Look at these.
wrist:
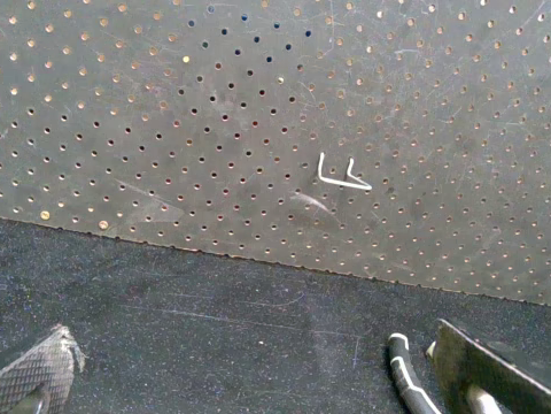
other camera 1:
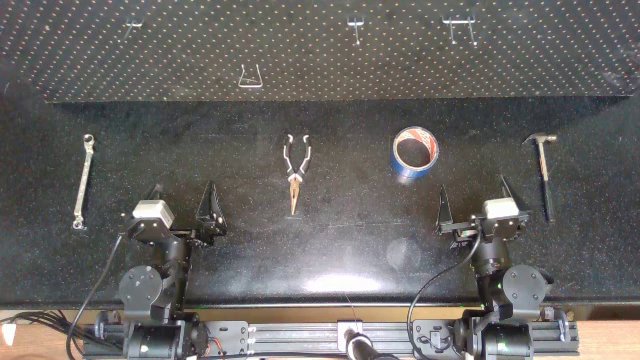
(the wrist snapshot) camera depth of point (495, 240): 40.5 cm.
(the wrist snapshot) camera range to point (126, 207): 34.4 cm.
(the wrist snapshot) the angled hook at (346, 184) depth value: 35.7 cm.
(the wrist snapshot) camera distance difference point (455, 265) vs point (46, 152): 9.7 cm.
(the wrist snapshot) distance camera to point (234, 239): 37.3 cm.
